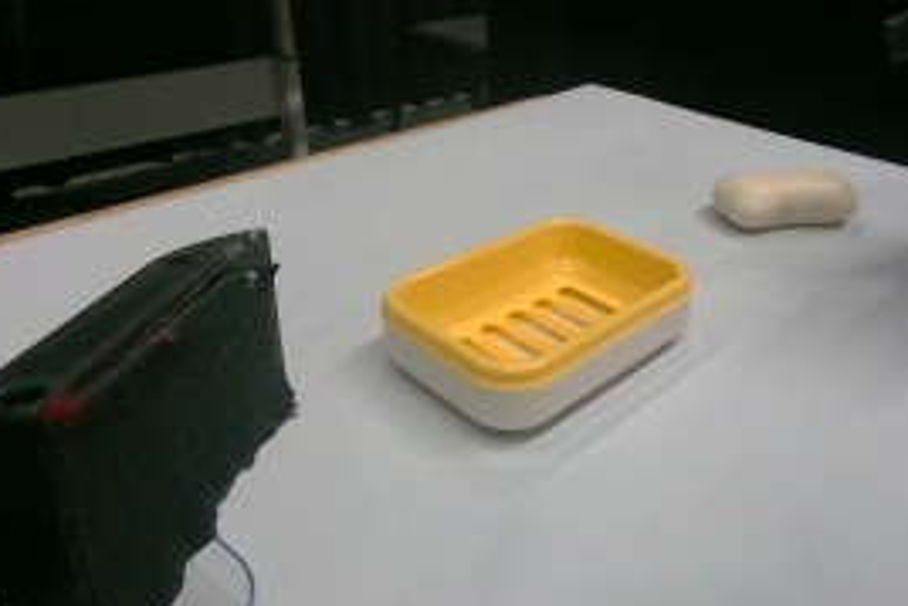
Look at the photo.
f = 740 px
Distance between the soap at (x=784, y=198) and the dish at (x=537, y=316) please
It's about 20.1 centimeters.

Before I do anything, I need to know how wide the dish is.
Best guess: 13.5 centimeters.

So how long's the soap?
9.6 centimeters.

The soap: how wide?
It's about 3.7 centimeters across.

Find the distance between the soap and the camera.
47.1 centimeters from the camera.

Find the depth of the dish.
Roughly 35.9 centimeters.

